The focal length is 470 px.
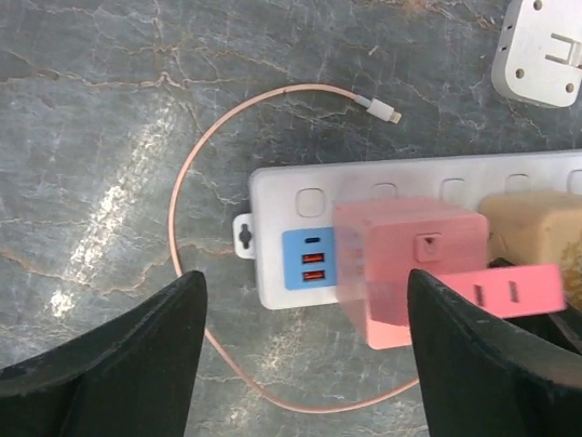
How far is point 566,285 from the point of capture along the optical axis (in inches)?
8.47

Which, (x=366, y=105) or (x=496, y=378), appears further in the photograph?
(x=366, y=105)

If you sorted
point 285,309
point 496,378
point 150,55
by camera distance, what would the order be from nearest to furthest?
1. point 496,378
2. point 150,55
3. point 285,309

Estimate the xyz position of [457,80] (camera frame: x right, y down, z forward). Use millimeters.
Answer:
(103, -85, 285)

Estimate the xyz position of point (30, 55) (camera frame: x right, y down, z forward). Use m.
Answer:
(-0.136, -0.085, 0.250)

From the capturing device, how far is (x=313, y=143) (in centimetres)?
27.9

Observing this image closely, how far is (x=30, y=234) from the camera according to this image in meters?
0.265

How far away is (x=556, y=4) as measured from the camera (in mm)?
269

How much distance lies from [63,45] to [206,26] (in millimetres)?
76

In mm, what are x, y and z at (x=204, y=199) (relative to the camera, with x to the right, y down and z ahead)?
(-50, -11, 276)

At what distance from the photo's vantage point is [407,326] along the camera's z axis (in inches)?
8.14

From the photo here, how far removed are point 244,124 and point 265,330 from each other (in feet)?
0.417

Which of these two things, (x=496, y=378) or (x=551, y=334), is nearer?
(x=496, y=378)

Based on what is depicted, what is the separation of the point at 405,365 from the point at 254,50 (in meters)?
0.223

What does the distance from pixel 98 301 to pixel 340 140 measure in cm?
17.1

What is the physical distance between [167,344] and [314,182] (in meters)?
0.161

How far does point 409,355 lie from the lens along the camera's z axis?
1.028ft

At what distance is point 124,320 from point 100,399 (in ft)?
0.102

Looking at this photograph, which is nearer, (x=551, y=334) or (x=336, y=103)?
(x=551, y=334)

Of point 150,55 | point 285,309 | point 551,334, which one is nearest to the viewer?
point 551,334

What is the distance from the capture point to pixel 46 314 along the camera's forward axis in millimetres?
274

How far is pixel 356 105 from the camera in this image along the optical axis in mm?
279

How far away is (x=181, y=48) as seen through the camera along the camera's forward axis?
0.852ft
